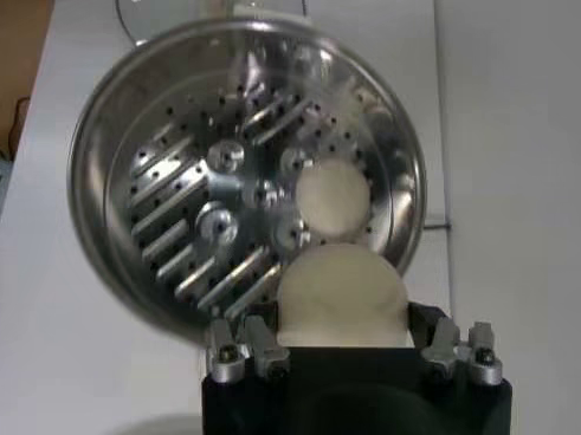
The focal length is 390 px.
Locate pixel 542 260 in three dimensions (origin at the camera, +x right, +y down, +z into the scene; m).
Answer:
(0.269, 0.046, 0.389)

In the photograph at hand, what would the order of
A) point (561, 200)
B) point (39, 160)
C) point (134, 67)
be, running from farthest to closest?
1. point (39, 160)
2. point (561, 200)
3. point (134, 67)

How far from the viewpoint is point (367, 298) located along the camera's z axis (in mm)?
225

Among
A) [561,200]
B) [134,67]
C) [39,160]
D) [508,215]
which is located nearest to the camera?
[134,67]

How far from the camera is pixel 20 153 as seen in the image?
1.739 feet

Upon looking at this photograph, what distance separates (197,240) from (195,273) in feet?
0.103

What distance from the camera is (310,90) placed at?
0.431 metres

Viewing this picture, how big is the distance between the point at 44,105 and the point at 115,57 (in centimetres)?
11.7

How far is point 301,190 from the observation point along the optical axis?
381mm

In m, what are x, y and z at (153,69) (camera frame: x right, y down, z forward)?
(-0.124, -0.136, 0.366)

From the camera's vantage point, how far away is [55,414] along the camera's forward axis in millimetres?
457

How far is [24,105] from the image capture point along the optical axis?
1.275 m

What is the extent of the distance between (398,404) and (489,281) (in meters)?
0.416

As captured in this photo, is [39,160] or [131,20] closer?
[39,160]

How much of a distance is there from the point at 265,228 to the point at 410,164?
0.500ft

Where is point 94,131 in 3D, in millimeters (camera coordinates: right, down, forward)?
(-161, -71, 334)

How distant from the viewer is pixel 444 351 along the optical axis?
157 millimetres

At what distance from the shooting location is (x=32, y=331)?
0.476 metres

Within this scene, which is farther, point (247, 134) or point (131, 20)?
point (131, 20)

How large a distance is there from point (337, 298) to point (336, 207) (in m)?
0.148

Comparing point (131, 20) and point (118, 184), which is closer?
point (118, 184)

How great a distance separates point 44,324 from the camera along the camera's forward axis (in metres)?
0.479

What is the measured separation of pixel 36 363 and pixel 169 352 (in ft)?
0.475
